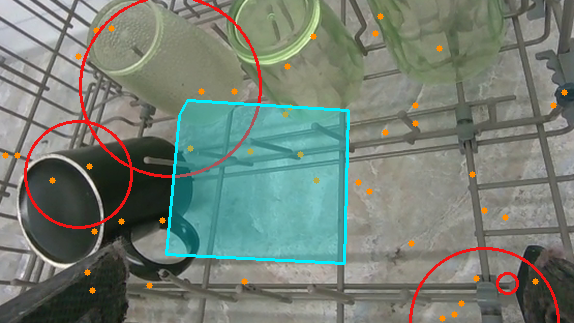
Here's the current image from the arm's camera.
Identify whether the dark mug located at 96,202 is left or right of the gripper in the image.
left

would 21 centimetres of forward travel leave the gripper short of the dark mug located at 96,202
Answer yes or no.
No.

